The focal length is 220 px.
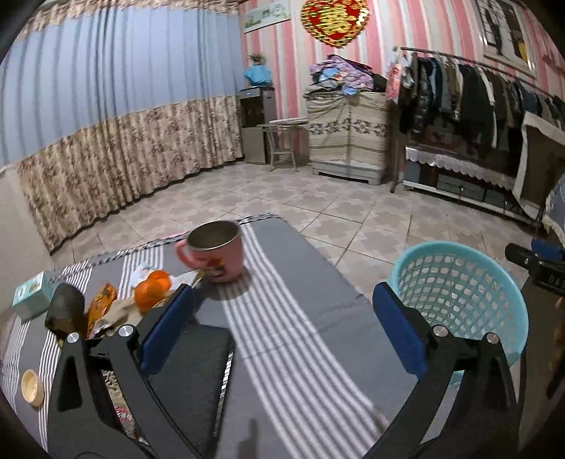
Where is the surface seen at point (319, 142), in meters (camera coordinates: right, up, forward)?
(0.360, 0.814, 2.037)

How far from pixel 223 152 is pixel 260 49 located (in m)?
1.574

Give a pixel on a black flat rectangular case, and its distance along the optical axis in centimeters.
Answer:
(197, 363), 17.5 centimeters

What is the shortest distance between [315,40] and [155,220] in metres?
2.571

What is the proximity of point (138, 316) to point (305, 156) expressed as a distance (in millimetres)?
2507

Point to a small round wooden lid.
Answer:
(31, 387)

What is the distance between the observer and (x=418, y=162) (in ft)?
5.361

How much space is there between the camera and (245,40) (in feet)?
7.476

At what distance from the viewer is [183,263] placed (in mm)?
310

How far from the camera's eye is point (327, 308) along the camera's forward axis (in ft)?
0.825

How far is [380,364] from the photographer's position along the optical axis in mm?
174

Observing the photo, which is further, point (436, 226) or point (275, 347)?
point (436, 226)

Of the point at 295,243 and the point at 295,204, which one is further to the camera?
the point at 295,204

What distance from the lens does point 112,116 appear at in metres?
1.470

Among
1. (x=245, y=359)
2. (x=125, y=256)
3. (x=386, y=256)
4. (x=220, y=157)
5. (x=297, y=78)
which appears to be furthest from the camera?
(x=220, y=157)

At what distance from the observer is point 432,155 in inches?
59.18

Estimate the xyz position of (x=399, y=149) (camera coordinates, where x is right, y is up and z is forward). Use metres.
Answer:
(1.135, 0.728, 1.808)

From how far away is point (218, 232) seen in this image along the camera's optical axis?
31.0cm

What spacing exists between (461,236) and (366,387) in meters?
1.483

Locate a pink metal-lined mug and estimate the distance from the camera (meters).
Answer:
[217,250], 0.259 meters

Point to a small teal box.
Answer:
[30, 294]
